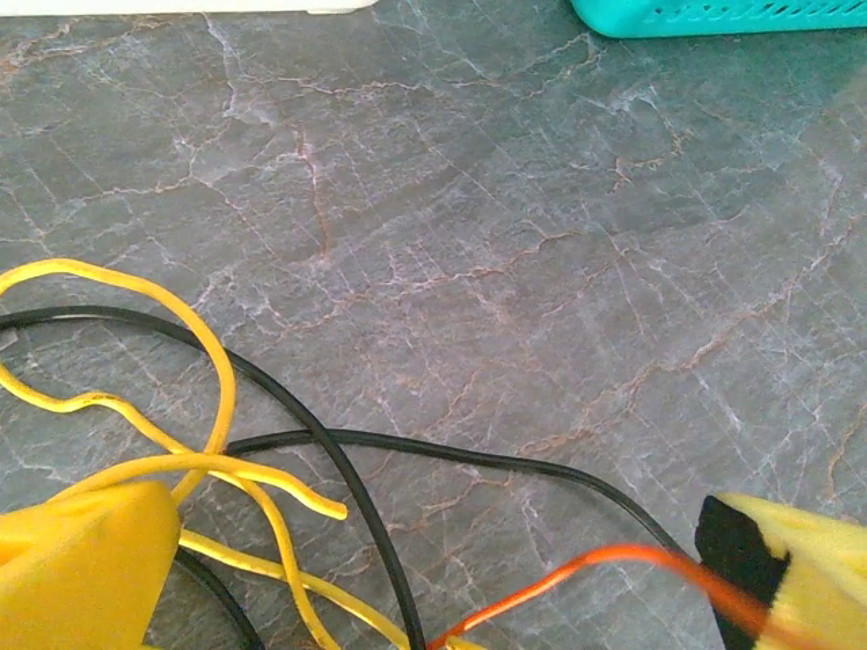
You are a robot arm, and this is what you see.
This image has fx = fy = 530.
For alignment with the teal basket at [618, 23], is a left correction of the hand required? No.
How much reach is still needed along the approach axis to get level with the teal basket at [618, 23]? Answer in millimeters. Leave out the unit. 154
